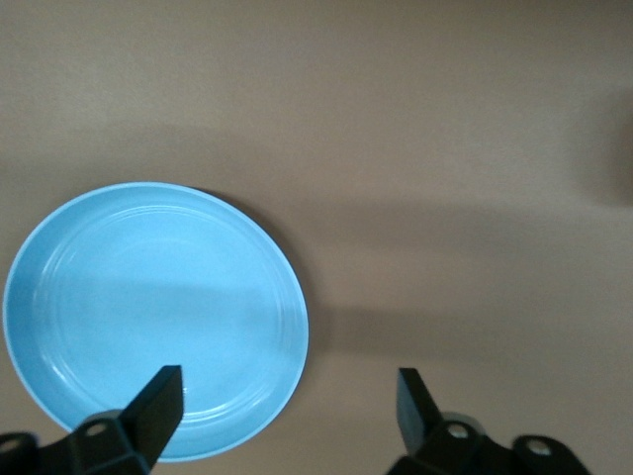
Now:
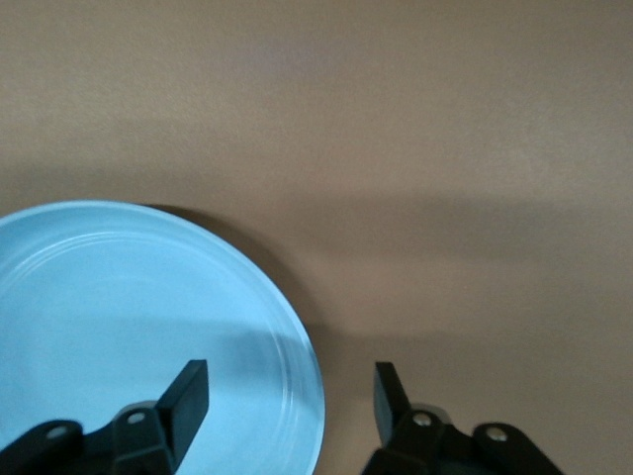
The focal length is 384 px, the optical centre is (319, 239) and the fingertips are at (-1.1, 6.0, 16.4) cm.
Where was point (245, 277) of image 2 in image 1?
[264, 252]
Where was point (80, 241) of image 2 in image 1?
[136, 212]
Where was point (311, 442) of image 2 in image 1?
[288, 384]
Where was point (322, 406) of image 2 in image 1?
[303, 359]
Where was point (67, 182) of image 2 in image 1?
[126, 169]
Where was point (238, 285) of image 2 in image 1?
[254, 259]
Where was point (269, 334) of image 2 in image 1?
[273, 300]
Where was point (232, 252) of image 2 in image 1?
[258, 230]
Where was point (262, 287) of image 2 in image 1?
[276, 261]
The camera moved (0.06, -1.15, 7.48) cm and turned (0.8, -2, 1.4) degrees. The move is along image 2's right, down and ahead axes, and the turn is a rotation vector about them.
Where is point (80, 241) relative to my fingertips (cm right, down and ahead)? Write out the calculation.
Match in image 1: (136, 212)
Lens distortion: small
Without the rotation = (136, 212) rotated by (-0.8, 2, -1.4) degrees = (152, 222)
Parallax in x = 152 - 80 = 72 px
Pixels from centre = 152 - 319 = -167 px
Depth = (focal length × move right - pixels from centre × move ahead) / parallax = (384 × 0.06 - (-167) × 7.48) / 72 = (23.04 - (-1249.16)) / 72 = 1272.2 / 72 = 17.7 cm
Right of the camera = (x - centre x) × depth / focal length = (80 - 319) × 17.7 / 384 = -11.0 cm
Down from the camera = (y - centre y) × depth / focal length = (241 - 239) × 17.7 / 384 = 0.1 cm
Offset = (right, down, depth) - fingertips = (-11.0, 0.1, 17.7) - (-1.1, 6.0, 16.4) = (-9.9, -5.9, 1.3) cm
Between the fingers? no
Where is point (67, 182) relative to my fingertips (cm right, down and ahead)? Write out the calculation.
Match in image 1: (126, 169)
Lens distortion: small
Without the rotation = (126, 169) rotated by (-0.8, 2, -1.4) degrees = (141, 180)
Parallax in x = 141 - 67 = 74 px
Pixels from centre = 141 - 319 = -178 px
Depth = (focal length × move right - pixels from centre × move ahead) / parallax = (384 × 0.06 - (-178) × 7.48) / 74 = (23.04 - (-1331.44)) / 74 = 1354.48 / 74 = 18.3 cm
Right of the camera ≈ -12.2 cm
Down from the camera ≈ -2.7 cm
Offset = (right, down, depth) - fingertips = (-12.2, -2.7, 18.3) - (-1.1, 6.0, 16.4) = (-11.1, -8.7, 1.9) cm
Between the fingers? no
